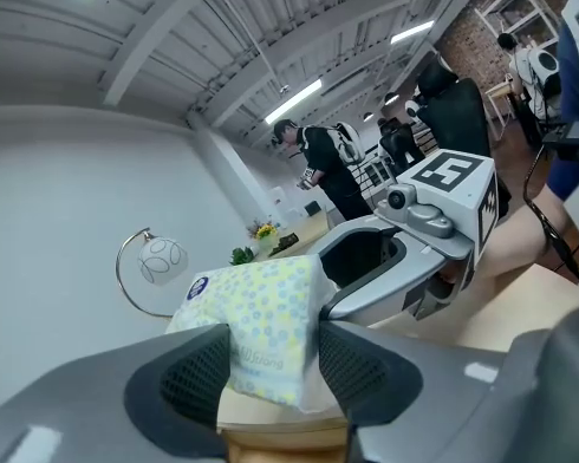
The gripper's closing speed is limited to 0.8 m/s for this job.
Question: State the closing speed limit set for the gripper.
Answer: The gripper's closing speed limit is 0.8 m/s.

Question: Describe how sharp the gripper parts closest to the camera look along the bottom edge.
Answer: The closest gripper parts along the bottom edge look soft and slightly blurred.

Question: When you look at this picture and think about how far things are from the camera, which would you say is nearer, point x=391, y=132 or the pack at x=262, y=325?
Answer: pack at x=262, y=325

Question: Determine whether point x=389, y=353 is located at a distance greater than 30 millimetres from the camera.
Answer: yes

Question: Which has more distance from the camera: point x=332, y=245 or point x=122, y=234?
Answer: point x=122, y=234

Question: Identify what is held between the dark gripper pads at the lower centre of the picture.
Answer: A soft plastic-wrapped pack with a blue and yellow pattern

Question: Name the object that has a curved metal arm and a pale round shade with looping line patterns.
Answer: A lamp

